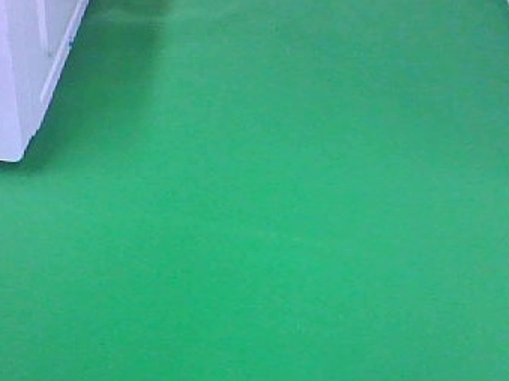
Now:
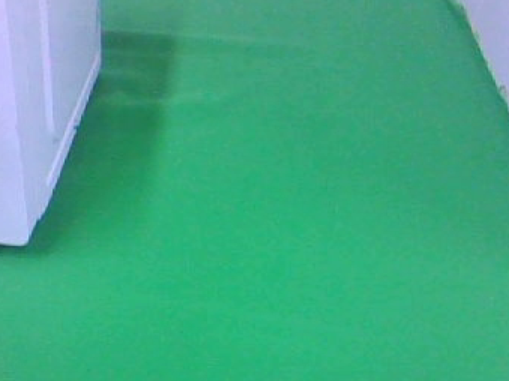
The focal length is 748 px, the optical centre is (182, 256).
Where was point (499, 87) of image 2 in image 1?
out of view
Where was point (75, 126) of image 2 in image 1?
[70, 43]
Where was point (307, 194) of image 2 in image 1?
[310, 112]
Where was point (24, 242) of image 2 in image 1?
[18, 158]
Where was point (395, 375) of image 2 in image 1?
[396, 292]
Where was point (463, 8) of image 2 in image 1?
out of view
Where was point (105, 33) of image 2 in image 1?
out of view
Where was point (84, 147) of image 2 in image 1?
[80, 65]
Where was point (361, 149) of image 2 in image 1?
[366, 66]
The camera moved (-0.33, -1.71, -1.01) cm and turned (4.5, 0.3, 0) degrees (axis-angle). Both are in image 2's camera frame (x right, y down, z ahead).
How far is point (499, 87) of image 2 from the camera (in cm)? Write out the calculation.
Same point in image 1: out of view, so can't triangulate
Estimated depth ~ 78.9 cm
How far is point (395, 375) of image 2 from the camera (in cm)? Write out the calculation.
Same point in image 1: (396, 292)
Lens distortion: small
Corrected for the turn = (396, 292) rotated by (-4.5, -0.3, 0) degrees = (393, 351)
Shift in y = 351 - 375 = -24 px
Pixels from centre = 351 - 256 = 95 px
Depth = (focal length * move down - pixels from centre * move ahead) / shift = (748 * (-1.71) - 95 * (-1.01)) / (-24) = (-1279.08 - (-95.95)) / (-24) = -1183.13 / (-24) = 49.3 cm
